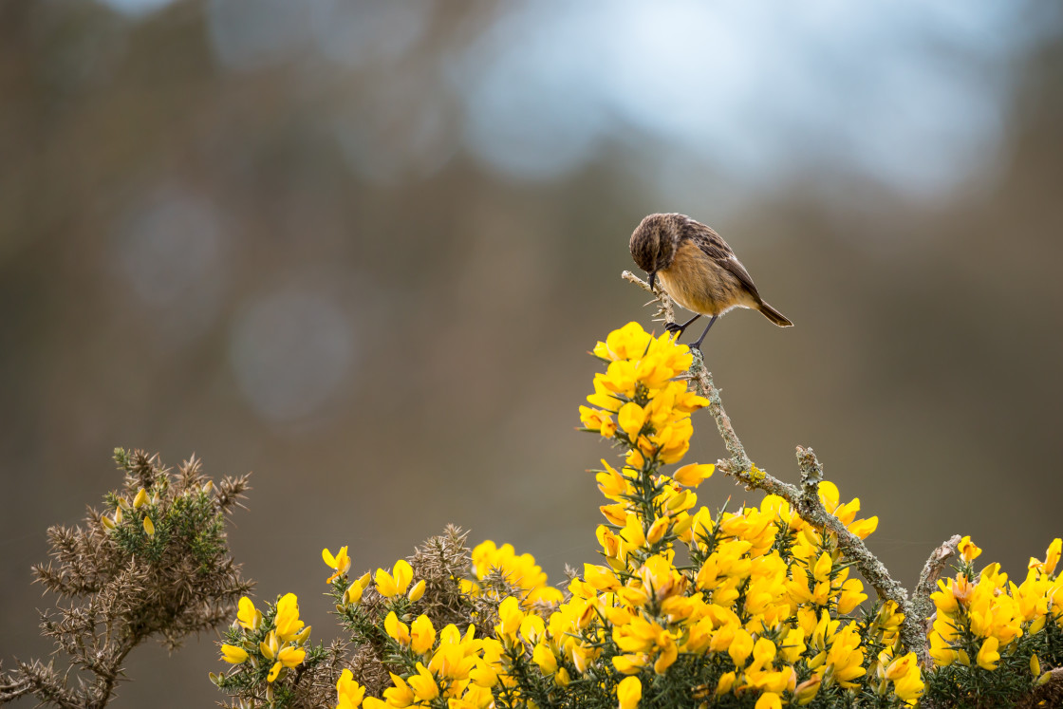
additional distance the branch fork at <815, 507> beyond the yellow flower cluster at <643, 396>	0.094 metres.
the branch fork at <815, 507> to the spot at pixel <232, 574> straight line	0.499 metres.
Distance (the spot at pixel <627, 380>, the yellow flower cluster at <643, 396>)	0.017 metres.
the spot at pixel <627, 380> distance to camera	0.534 metres.
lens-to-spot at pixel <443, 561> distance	0.738 metres.
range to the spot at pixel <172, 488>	0.793 metres.
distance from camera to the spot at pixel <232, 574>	0.788 metres.
